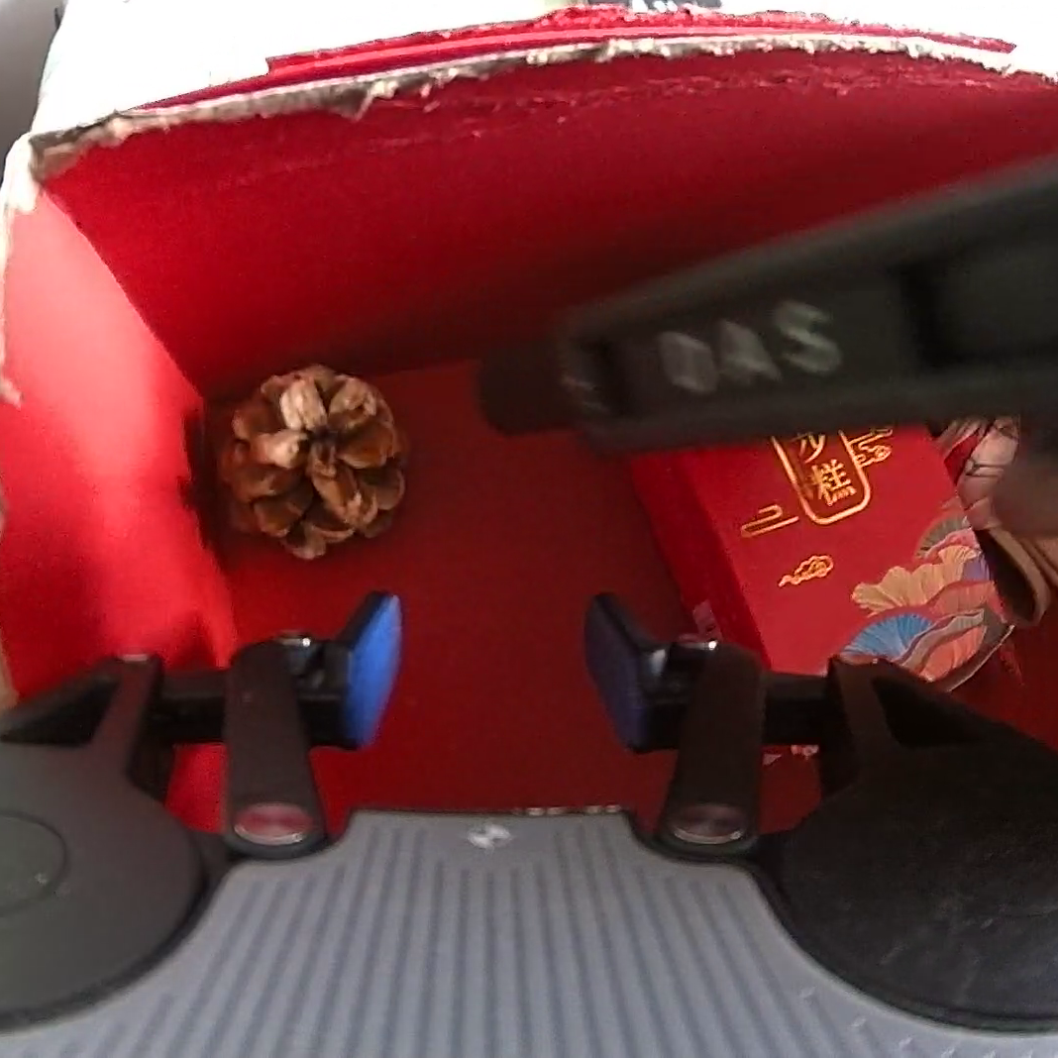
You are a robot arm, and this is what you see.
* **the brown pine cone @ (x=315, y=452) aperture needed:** 1.9 in.
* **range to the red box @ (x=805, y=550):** 6.9 in.
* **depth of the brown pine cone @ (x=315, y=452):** 7.2 in.
